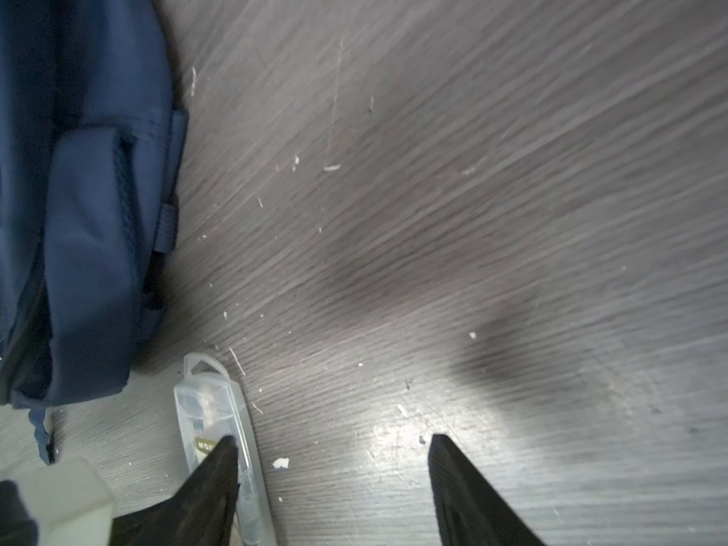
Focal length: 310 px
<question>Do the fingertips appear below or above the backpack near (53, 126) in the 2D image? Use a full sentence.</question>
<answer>In the 2D image, the fingertips are below the backpack near (53, 126).</answer>
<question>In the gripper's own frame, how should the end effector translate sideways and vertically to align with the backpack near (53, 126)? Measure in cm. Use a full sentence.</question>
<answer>It's 13.4cm to the left and 8.2cm up in the gripper's frame.</answer>
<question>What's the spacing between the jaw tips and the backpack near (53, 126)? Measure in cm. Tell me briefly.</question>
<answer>18.1cm, roughly.</answer>
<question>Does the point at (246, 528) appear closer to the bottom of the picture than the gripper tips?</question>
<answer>Yes.</answer>
